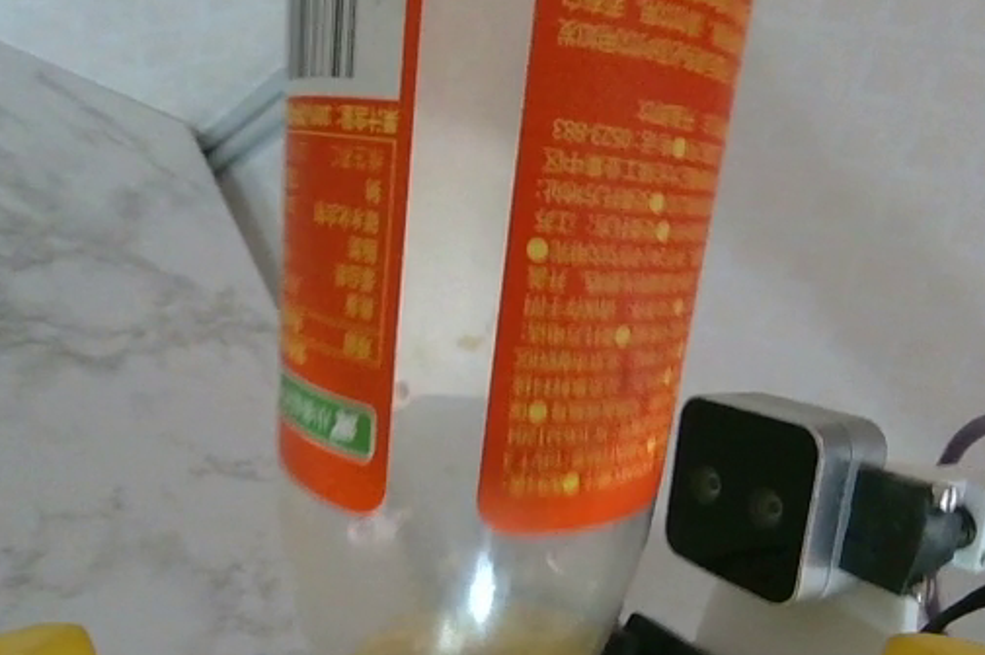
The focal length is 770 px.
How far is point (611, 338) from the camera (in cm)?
8.7
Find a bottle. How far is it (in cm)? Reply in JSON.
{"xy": [508, 131], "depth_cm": 7.7}
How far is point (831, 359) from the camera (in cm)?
59.5
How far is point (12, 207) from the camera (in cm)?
46.9
